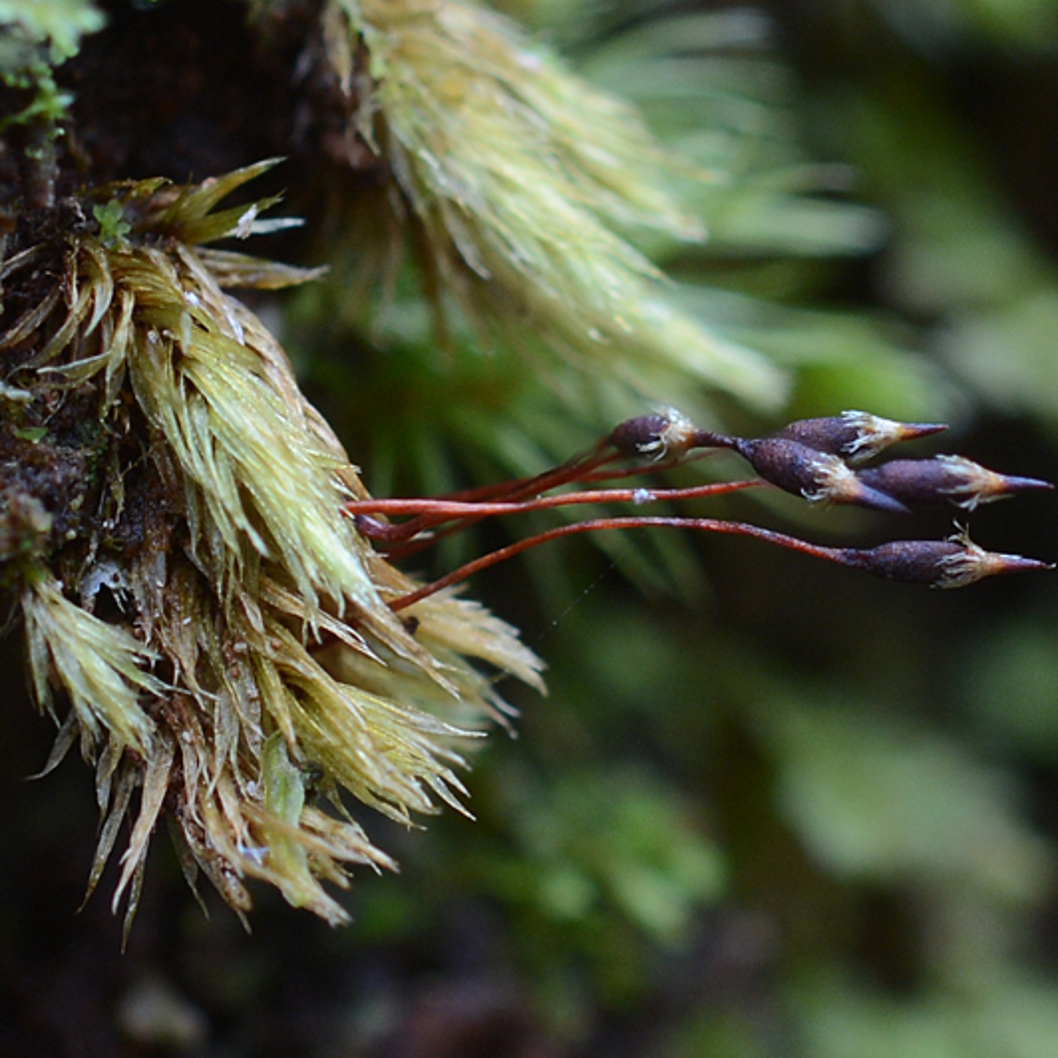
**Grasp planning: width of the yellow-green moss clump near (229, 571)? Measure in cm.**
0.7 centimeters

**Could you tell me how long the yellow-green moss clump near (229, 571) is in the real world? Measure in cm.**
1.5 centimeters

**Estimate the real-world distance between the yellow-green moss clump near (229, 571) and the dark purple capsule near (937, 563). Measure in cm.**
1.3 centimeters

